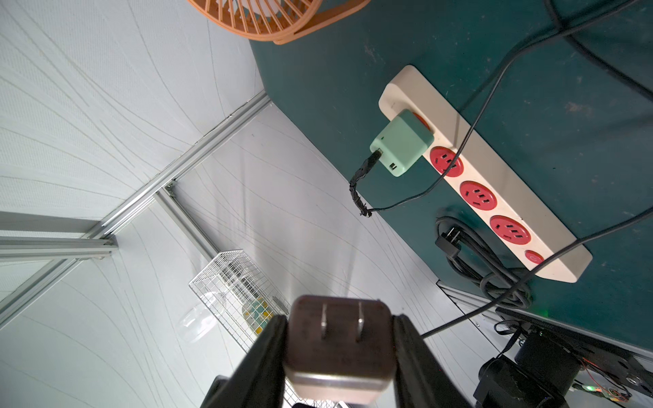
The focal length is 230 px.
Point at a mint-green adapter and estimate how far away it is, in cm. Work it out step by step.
Position in the image: (404, 139)
Endpoints: (385, 126), (417, 159)
Size in pixels = sqrt((417 - 385)^2 + (159 - 126)^2) = 46 px
Physical size ≈ 4.1 cm
Depth = focal length * physical size / size in pixels = 230 * 4.1 / 46 = 20.5 cm
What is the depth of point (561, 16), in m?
0.13
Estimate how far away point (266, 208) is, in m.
0.66
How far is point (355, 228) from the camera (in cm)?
66.5
